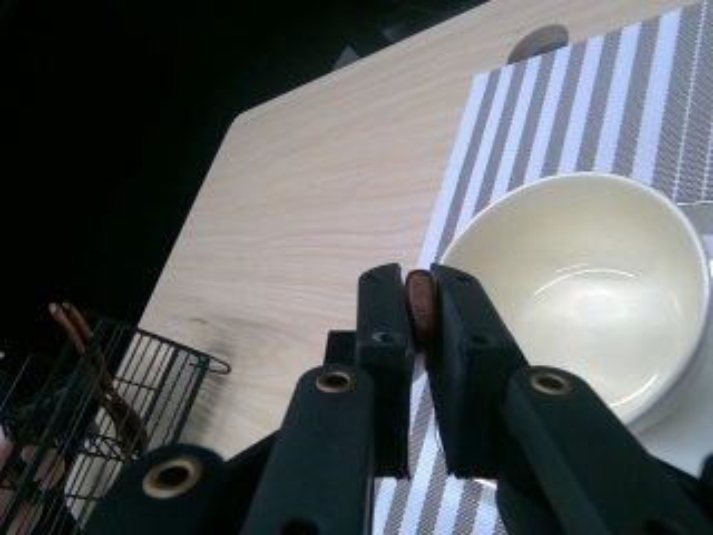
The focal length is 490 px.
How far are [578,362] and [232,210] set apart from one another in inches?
19.61

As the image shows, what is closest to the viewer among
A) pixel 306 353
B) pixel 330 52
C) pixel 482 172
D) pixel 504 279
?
pixel 504 279

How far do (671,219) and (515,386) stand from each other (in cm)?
14.8

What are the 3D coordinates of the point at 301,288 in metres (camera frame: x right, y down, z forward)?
(-0.051, 0.020, 0.452)

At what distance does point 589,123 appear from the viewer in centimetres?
30.3

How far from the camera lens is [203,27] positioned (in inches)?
51.82

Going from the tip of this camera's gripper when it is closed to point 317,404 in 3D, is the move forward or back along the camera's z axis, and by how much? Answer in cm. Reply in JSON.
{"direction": "back", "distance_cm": 4.6}

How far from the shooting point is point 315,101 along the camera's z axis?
1.976ft

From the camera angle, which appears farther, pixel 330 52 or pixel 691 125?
pixel 330 52

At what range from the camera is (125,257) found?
1.22 meters

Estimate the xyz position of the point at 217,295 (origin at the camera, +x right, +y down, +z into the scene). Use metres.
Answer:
(-0.162, 0.033, 0.567)

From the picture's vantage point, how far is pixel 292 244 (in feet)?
1.63

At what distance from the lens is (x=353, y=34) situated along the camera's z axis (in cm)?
163.4

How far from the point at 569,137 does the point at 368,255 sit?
0.17 m

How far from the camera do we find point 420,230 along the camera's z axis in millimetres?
373

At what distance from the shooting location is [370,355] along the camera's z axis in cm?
7.8

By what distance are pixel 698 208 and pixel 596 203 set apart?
0.05 m

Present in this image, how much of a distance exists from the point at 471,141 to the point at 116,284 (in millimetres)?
1095

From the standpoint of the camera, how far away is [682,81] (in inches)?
10.66

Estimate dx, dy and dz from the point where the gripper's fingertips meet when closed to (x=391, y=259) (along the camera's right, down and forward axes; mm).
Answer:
(17, -15, 270)

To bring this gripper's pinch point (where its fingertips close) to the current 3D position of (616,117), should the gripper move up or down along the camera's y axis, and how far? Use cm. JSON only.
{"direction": "up", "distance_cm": 10.0}

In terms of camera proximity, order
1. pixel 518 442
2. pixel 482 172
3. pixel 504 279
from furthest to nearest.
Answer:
pixel 482 172 > pixel 504 279 > pixel 518 442

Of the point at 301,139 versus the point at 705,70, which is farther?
the point at 301,139

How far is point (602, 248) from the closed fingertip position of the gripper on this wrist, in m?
0.16

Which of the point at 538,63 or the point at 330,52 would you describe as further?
the point at 330,52

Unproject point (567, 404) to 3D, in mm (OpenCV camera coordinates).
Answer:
(28, 18, 64)

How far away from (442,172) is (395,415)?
327mm
